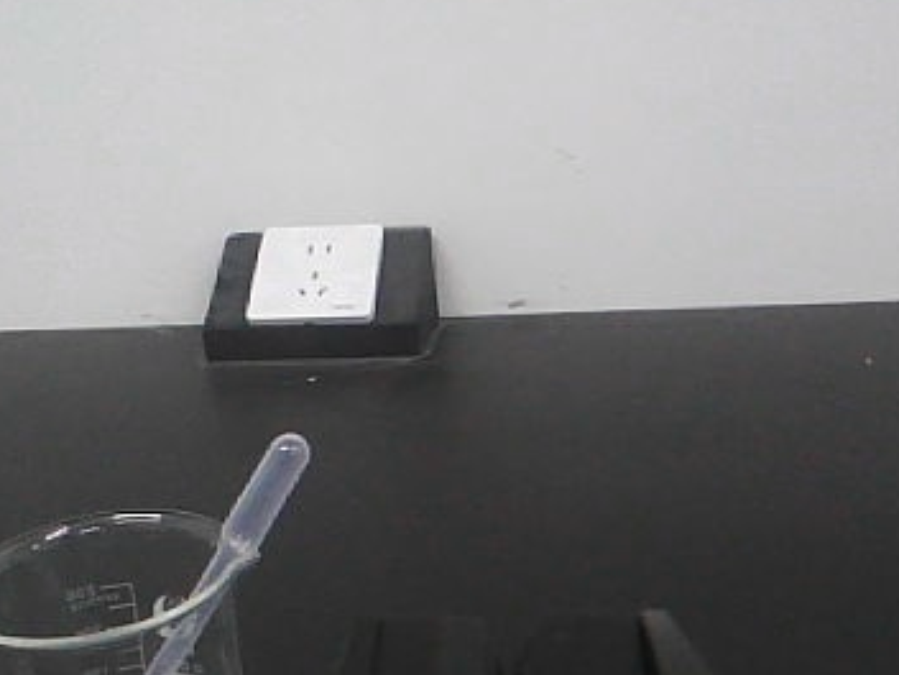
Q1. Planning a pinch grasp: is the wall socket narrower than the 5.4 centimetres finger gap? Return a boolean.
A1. false

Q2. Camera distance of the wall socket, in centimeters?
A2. 84.2

